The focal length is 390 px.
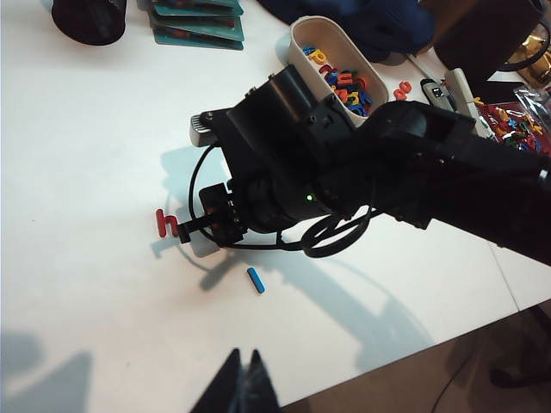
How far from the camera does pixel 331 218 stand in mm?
290

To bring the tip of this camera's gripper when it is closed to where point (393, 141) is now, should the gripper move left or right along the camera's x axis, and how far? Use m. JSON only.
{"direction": "right", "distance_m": 0.074}

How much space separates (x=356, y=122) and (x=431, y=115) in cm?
33.9

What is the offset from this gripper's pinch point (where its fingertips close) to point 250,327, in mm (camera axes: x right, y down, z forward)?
(-26, 94, 335)

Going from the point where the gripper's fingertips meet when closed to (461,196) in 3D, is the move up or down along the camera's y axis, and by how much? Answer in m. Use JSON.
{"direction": "up", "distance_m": 0.044}

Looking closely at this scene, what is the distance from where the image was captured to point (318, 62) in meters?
0.640

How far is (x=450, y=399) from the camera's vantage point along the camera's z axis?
1.379m

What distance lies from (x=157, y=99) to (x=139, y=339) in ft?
0.951

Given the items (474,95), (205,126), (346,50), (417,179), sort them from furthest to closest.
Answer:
(474,95), (346,50), (205,126), (417,179)

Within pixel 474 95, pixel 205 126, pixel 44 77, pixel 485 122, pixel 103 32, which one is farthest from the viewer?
pixel 474 95

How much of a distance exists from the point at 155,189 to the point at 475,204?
34.2 centimetres

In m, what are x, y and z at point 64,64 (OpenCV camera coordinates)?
(-0.258, -0.169, 0.463)

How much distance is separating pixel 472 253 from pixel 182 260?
17.83 inches

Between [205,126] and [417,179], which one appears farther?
[205,126]

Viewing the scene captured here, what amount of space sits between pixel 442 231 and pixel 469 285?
0.293 ft

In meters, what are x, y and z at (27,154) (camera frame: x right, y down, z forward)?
(-0.265, -0.055, 0.406)

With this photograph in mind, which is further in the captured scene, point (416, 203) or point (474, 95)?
point (474, 95)

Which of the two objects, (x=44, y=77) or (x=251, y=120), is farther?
(x=44, y=77)

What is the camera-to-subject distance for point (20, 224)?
1.245 feet

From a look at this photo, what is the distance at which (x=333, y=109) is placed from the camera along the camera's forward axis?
0.928 ft

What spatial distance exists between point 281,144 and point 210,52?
353 mm

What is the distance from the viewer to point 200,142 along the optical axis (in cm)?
37.9

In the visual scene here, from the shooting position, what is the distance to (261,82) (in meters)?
0.582

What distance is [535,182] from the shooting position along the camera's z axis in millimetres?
210

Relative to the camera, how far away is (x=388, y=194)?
0.787 ft

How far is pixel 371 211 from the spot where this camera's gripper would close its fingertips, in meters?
0.174

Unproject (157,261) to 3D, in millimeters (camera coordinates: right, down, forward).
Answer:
(-134, 58, 417)
